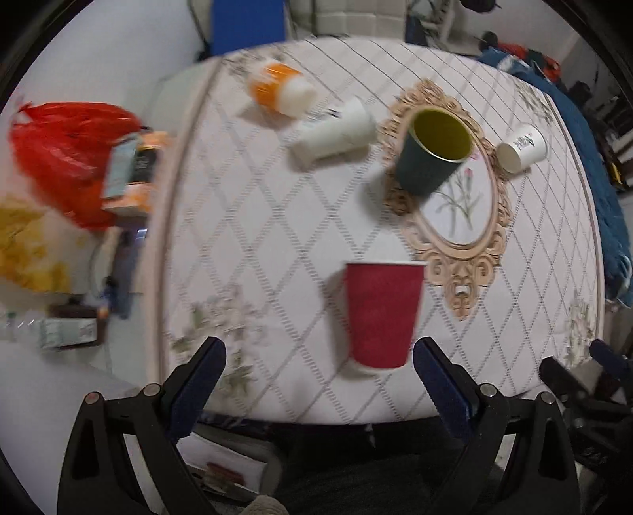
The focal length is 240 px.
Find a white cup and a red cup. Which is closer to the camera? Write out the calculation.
White cup: at (336, 133), depth ≈ 25.5 cm
Red cup: at (382, 315), depth ≈ 21.4 cm
Depths: 21.4 < 25.5
Closer: red cup
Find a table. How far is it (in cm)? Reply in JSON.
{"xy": [277, 246], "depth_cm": 29.9}
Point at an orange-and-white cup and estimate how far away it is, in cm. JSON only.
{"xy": [281, 89], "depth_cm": 26.1}
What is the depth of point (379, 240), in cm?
29.0
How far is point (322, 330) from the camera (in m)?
0.28
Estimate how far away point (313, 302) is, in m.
0.29
